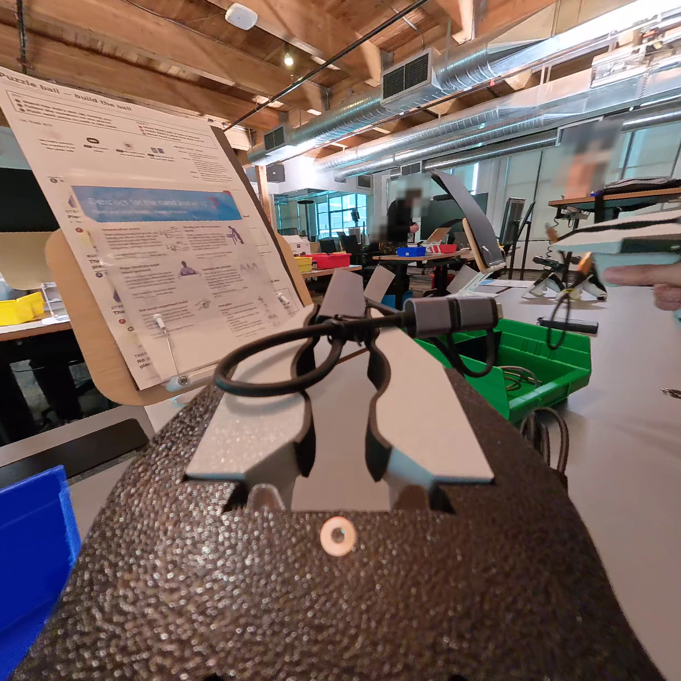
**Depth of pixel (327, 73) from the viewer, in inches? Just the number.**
172.6

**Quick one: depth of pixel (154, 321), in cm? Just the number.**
36.4

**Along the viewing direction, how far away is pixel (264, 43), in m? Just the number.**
3.708

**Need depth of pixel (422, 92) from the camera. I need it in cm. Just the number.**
330.7

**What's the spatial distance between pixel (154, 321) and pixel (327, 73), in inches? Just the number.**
225.2

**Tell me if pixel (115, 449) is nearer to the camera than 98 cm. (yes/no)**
Yes

